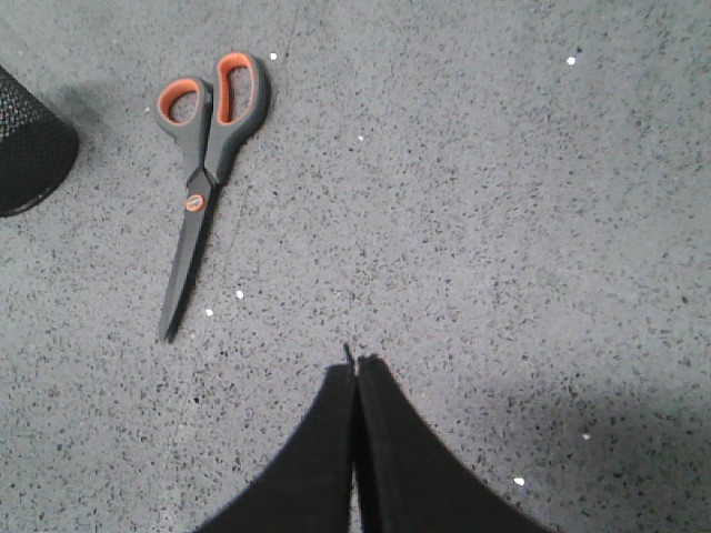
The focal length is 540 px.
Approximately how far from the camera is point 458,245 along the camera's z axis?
260mm

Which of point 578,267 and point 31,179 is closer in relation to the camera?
point 578,267

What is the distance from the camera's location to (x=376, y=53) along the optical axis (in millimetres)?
341

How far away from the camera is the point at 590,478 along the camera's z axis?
20.0 cm

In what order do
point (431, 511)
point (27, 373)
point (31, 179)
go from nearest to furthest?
point (431, 511) → point (27, 373) → point (31, 179)

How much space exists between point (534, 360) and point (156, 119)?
0.273 m

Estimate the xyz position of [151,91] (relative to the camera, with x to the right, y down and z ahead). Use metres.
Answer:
(-0.146, -0.115, 0.385)

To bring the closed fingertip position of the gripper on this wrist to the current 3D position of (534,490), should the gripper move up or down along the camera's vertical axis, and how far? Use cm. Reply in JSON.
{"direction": "down", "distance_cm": 5.5}

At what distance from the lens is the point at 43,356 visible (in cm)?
29.6

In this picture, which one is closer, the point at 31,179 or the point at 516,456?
the point at 516,456

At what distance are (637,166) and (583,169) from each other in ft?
0.075

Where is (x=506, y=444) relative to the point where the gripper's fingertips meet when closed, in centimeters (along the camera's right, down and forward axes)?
(5.6, 4.2, 9.5)

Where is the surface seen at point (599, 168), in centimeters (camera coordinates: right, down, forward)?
(11.3, -4.1, 25.9)

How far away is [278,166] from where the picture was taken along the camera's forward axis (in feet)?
1.040

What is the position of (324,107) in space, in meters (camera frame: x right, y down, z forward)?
(-0.021, -0.090, 0.331)

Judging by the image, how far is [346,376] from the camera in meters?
0.105

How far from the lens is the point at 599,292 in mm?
231

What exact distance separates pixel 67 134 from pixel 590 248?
33.7 cm

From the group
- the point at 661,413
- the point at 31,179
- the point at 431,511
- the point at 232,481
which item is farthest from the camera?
the point at 31,179

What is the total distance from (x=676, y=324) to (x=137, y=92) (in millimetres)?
360

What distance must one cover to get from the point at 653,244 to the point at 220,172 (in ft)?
0.743

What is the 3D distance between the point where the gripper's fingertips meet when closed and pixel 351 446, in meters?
0.034

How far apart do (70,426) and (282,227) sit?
0.472ft

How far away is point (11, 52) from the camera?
0.464 m

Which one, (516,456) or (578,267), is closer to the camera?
(516,456)

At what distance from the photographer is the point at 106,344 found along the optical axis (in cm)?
28.8

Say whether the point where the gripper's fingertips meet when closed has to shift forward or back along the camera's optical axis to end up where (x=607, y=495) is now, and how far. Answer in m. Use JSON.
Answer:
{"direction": "forward", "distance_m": 0.079}
